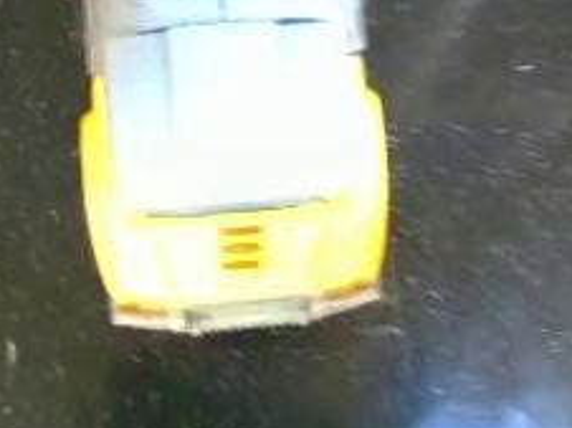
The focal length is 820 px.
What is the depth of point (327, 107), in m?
0.134
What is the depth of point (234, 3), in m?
0.134
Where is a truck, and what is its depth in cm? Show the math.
Location: (226, 94)
Endpoints: (84, 36), (364, 10)
Size in the image = √((364 - 84)² + (36 - 10)²) = 281 px
Real size ≈ 4.8 cm
Distance from the camera = focal length × real size / size in the image = 820 × 4.8 / 281 = 14.0 cm
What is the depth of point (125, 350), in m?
0.189
